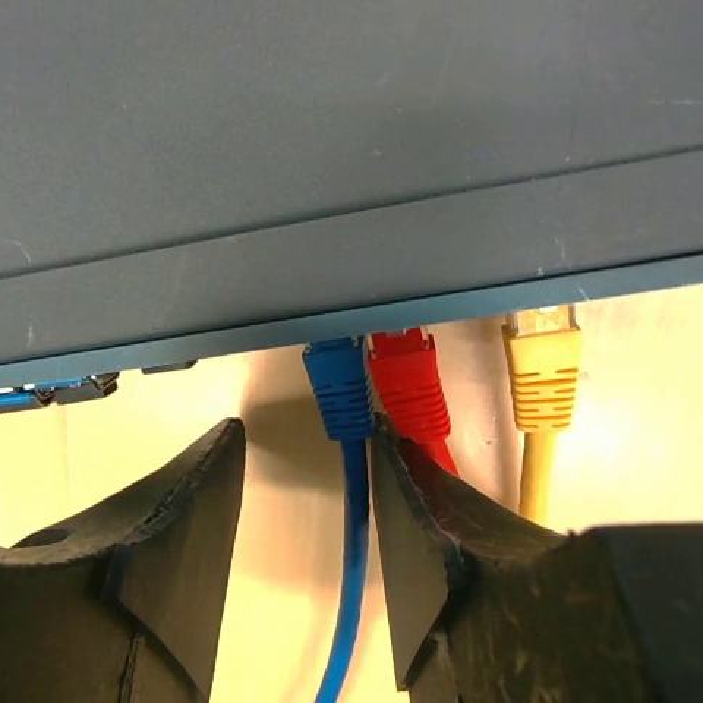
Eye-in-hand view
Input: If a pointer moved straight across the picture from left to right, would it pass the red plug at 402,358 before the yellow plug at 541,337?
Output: yes
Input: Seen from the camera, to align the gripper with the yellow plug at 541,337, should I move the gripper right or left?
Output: right
